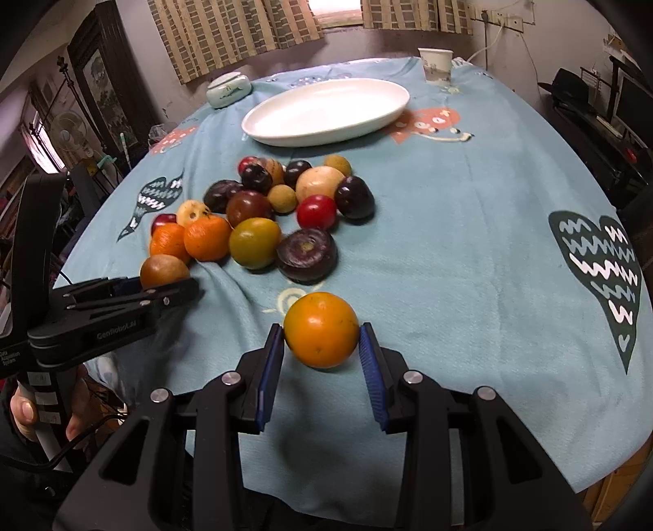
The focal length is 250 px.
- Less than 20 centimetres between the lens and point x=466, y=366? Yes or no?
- yes
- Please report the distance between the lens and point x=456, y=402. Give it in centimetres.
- 6.6 centimetres
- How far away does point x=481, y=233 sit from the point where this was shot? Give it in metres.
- 0.164 metres
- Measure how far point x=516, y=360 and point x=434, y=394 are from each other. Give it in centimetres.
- 9.2 centimetres
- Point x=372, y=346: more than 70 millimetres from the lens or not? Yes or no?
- yes
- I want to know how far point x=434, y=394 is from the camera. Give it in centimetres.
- 6.5 centimetres
